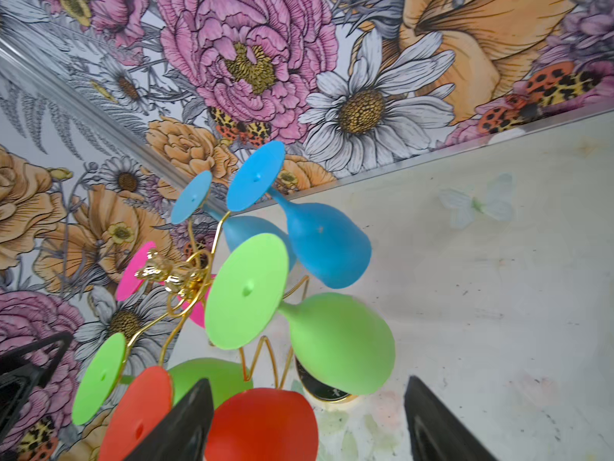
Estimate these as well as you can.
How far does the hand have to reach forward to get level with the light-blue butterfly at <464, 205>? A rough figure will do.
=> Approx. 0.35 metres.
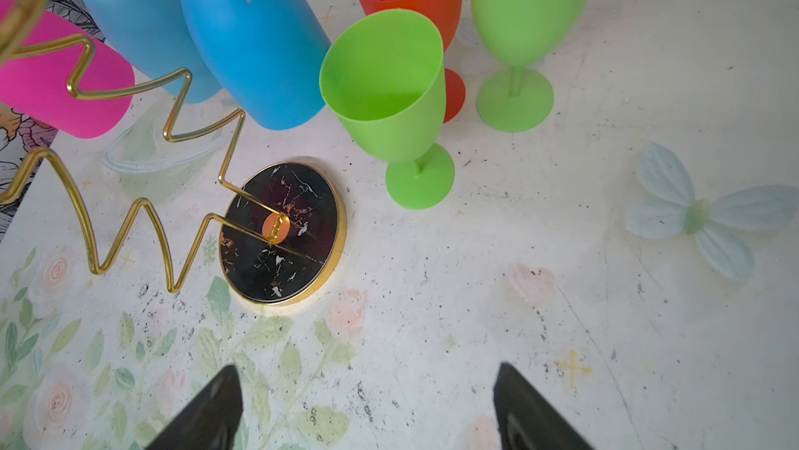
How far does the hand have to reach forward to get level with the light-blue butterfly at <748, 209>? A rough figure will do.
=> Approx. 0.16 metres.
